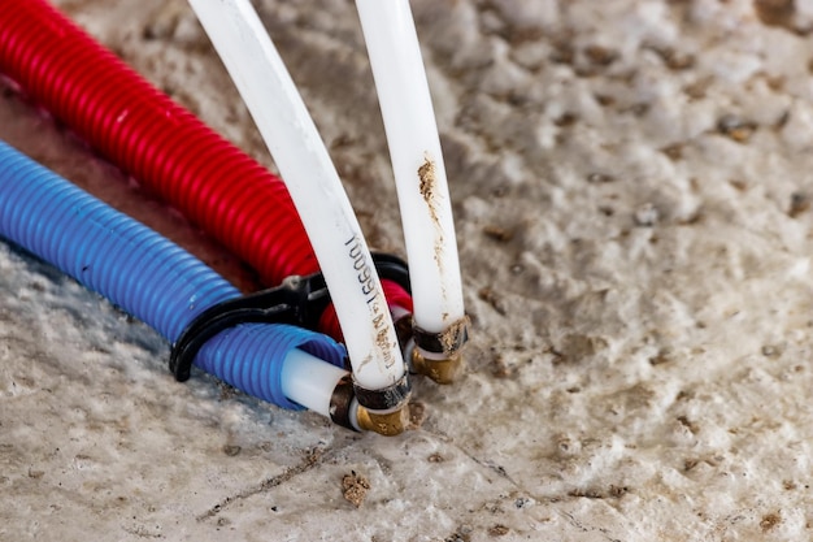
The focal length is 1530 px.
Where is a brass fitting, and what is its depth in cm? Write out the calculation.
Position in the image: (383, 421)
Endpoints: (359, 420), (408, 421)
Apparent size = sqrt((408 - 359)^2 + (421 - 420)^2) = 49 px
Real size: about 1.6 cm
Depth = focal length * real size / apparent size = 1530 * 1.6 / 49 = 50.0 cm
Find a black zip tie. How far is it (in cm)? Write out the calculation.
Position in the image: (270, 311)
Endpoints: (169, 355), (403, 261)
Apparent size = sqrt((403 - 169)^2 + (355 - 261)^2) = 252 px
Real size: about 8.4 cm
Depth = focal length * real size / apparent size = 1530 * 8.4 / 252 = 51.0 cm
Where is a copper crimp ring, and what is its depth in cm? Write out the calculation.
Position in the image: (385, 395)
Endpoints: (357, 399), (411, 390)
Apparent size = sqrt((411 - 357)^2 + (399 - 390)^2) = 55 px
Real size: about 1.7 cm
Depth = focal length * real size / apparent size = 1530 * 1.7 / 55 = 47.3 cm
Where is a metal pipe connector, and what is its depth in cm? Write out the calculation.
Position in the image: (440, 351)
Endpoints: (420, 373), (468, 317)
Apparent size = sqrt((468 - 420)^2 + (373 - 317)^2) = 74 px
Real size: about 2.4 cm
Depth = focal length * real size / apparent size = 1530 * 2.4 / 74 = 49.6 cm
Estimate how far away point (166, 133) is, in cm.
58.0
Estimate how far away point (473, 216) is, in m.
0.589
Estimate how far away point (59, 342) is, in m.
0.519
